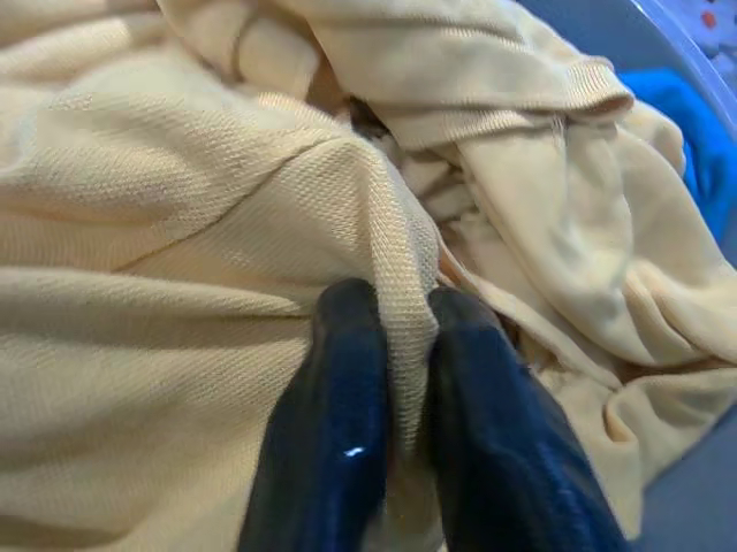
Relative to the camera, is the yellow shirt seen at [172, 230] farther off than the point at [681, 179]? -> no
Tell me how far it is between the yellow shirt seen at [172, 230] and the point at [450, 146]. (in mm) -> They're about 71 mm apart.
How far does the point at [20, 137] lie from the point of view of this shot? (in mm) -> 82 mm, roughly.
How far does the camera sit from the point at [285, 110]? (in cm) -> Estimated at 9.5 cm.
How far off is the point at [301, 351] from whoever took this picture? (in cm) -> 9.4 cm from the camera.
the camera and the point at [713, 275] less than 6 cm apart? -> no
